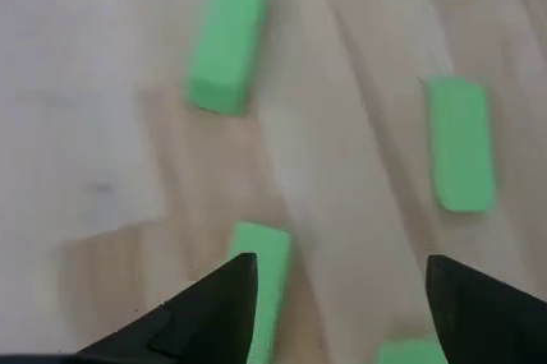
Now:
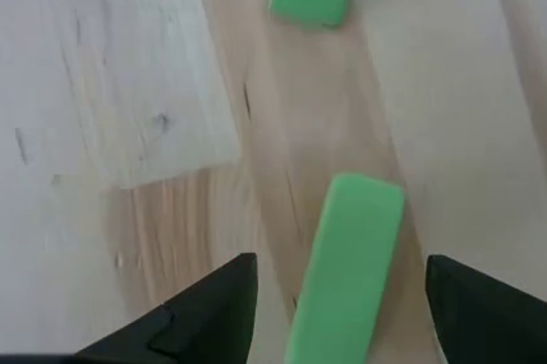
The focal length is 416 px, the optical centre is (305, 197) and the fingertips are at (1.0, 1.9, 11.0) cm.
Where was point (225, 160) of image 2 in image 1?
[153, 217]
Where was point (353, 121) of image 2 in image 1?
[252, 183]
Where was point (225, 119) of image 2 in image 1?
[153, 185]
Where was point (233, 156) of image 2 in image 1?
[160, 214]
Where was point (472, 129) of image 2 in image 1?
[343, 186]
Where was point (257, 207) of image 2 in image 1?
[181, 255]
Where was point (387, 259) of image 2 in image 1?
[281, 291]
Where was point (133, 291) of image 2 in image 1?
[80, 334]
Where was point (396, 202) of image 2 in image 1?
[285, 245]
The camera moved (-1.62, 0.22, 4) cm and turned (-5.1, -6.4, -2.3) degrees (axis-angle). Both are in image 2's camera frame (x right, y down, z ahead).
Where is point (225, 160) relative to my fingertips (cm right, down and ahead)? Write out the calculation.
In image 1: (153, 217)
Lens distortion: small
Corrected for the turn = (153, 217) rotated by (5.1, 6.4, 2.3) degrees = (204, 175)
Shift in x = 204 - 225 = -21 px
Pixels from centre = 204 - 305 = -101 px
Depth = (focal length · move right - pixels from centre · move ahead) / shift = (416 · (-1.62) - (-101) · 4) / (-21) = (-673.92 - (-404)) / (-21) = -269.92 / (-21) = 12.9 cm
Right of the camera = (x - centre x) · depth / focal length = (225 - 305) · 12.9 / 416 = -2.5 cm
Down from the camera = (y - centre y) · depth / focal length = (160 - 197) · 12.9 / 416 = -1.1 cm
From the fingertips = (right, down, depth) - fingertips = (-2.5, -1.1, 12.9) - (1.0, 1.9, 11.0) = (-3.5, -3.0, 1.9) cm
Would closing now pinch that exact spot? no
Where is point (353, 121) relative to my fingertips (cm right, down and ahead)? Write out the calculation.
In image 1: (252, 183)
Lens distortion: small
Corrected for the turn = (252, 183) rotated by (5.1, 6.4, 2.3) degrees = (300, 145)
Shift in x = 300 - 353 = -53 px
Pixels from centre = 300 - 305 = -5 px
Depth = (focal length · move right - pixels from centre · move ahead) / shift = (416 · (-1.62) - (-5) · 4) / (-53) = (-673.92 - (-20)) / (-53) = -653.92 / (-53) = 12.3 cm
Right of the camera = (x - centre x) · depth / focal length = (353 - 305) · 12.3 / 416 = 1.4 cm
Down from the camera = (y - centre y) · depth / focal length = (121 - 197) · 12.3 / 416 = -2.2 cm
From the fingertips = (right, down, depth) - fingertips = (1.4, -2.2, 12.3) - (1.0, 1.9, 11.0) = (0.4, -4.1, 1.3) cm
Would closing now pinch that exact spot? no
